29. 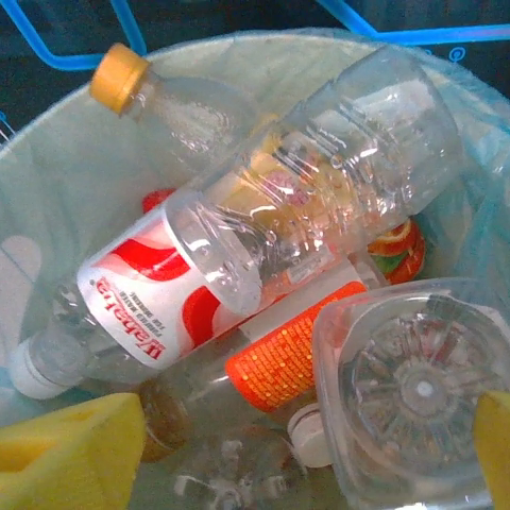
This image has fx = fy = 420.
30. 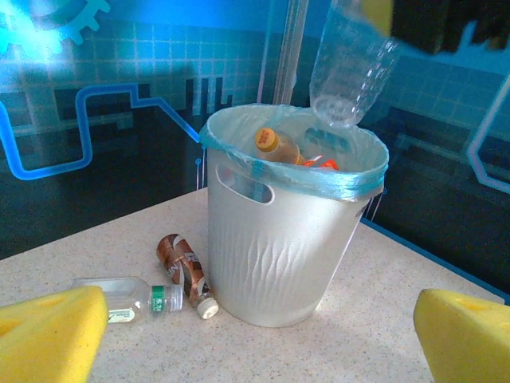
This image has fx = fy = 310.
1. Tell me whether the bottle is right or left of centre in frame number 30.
left
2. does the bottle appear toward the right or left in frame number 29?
right
